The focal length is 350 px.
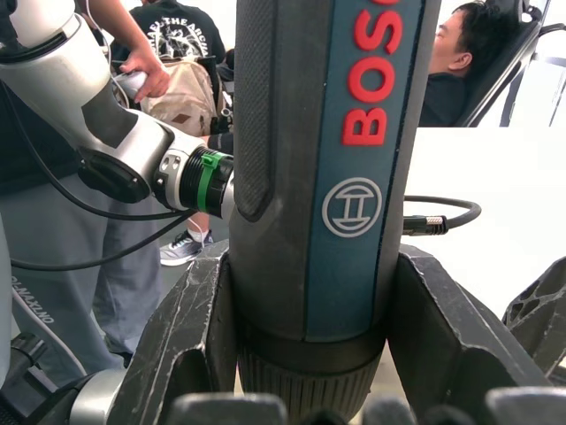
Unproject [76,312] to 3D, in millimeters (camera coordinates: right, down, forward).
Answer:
(-412, 191, 665)

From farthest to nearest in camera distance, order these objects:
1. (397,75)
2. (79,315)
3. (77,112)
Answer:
(79,315) → (77,112) → (397,75)

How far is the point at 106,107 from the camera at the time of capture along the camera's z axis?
273 millimetres

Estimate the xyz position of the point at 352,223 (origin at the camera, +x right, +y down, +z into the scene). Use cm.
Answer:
(1.1, 0.2, 6.2)

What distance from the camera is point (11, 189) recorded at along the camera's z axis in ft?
1.534

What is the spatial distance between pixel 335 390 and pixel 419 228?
0.106 metres

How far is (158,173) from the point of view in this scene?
0.940 ft

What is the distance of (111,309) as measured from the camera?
851mm

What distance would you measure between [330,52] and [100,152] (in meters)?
0.279

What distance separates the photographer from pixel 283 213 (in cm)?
6.2

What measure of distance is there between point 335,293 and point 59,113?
0.278 metres

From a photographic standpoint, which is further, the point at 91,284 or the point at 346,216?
the point at 91,284

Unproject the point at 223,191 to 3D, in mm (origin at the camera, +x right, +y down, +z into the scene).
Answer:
(-52, -18, 278)

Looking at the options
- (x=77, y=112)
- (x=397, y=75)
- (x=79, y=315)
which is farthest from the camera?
(x=79, y=315)

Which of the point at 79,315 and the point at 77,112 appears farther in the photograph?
the point at 79,315

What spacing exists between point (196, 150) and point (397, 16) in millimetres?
244

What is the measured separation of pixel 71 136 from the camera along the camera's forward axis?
274 millimetres

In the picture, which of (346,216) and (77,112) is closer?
(346,216)

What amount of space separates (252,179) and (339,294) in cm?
2.8

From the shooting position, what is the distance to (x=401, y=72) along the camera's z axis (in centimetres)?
5.8

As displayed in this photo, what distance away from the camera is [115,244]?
722 mm

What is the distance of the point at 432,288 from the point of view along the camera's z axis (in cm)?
6.6
